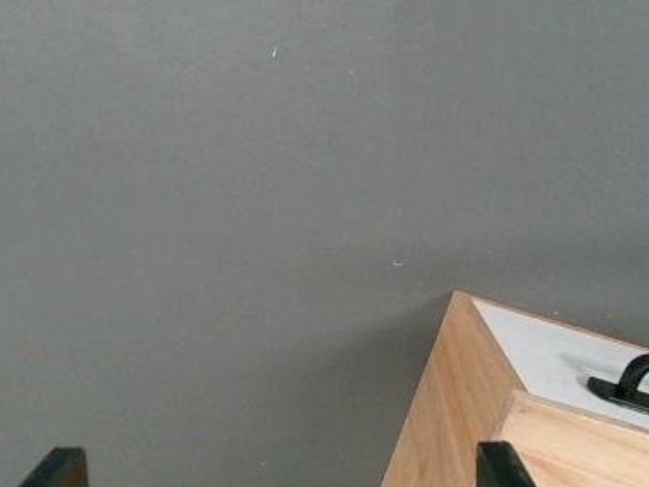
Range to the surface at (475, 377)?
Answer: About 45.6 cm
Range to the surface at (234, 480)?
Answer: About 63.4 cm
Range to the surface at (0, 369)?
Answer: About 61.4 cm
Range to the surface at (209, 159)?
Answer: About 56.5 cm
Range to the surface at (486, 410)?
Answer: About 41.7 cm
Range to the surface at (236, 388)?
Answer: About 61.2 cm
